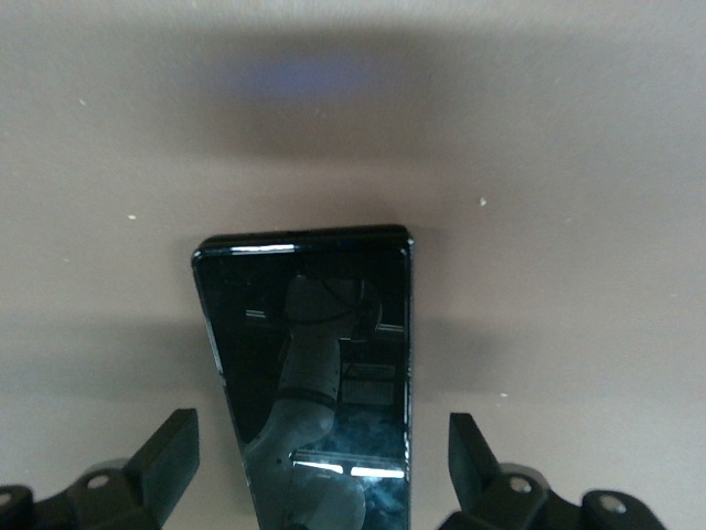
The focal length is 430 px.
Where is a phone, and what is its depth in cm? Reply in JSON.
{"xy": [307, 309], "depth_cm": 14.4}
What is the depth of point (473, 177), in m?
0.132
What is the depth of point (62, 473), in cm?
19.3
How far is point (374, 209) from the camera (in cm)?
13.6
